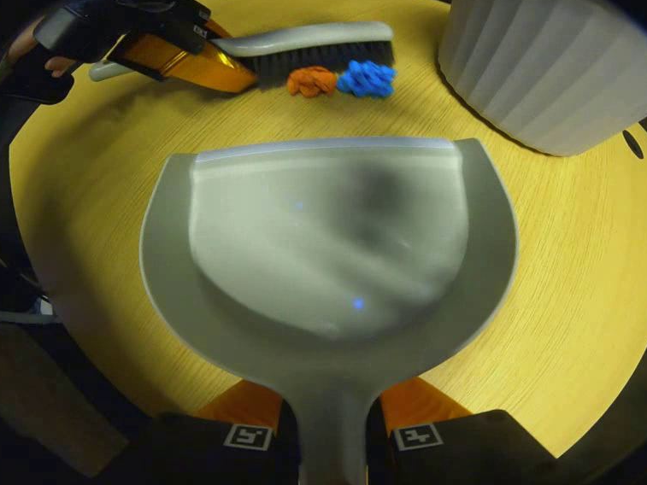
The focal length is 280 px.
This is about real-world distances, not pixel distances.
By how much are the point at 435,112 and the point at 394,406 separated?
0.798ft

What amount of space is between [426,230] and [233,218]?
0.412ft

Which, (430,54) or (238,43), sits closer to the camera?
(238,43)

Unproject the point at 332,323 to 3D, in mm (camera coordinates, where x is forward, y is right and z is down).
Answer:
(157, 5, 55)

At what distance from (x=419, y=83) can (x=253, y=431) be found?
304mm

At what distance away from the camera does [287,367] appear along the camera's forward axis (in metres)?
0.121

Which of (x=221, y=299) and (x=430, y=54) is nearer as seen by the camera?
(x=221, y=299)

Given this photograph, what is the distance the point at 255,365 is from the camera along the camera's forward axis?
118 mm

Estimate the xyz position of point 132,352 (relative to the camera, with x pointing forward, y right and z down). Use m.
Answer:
(0.179, -0.170, 0.110)

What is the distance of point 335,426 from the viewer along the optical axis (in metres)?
0.080

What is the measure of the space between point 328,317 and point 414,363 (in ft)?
0.209

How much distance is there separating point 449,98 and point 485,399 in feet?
0.969

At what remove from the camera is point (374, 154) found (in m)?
0.169

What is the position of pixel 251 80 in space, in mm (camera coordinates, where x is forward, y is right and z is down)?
(201, -66, -166)

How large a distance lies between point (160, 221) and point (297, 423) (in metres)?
0.146

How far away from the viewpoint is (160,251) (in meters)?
0.142

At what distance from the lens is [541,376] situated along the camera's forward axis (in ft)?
0.474

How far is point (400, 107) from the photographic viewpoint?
0.202m

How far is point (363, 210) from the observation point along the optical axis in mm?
170

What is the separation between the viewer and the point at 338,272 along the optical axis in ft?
0.544
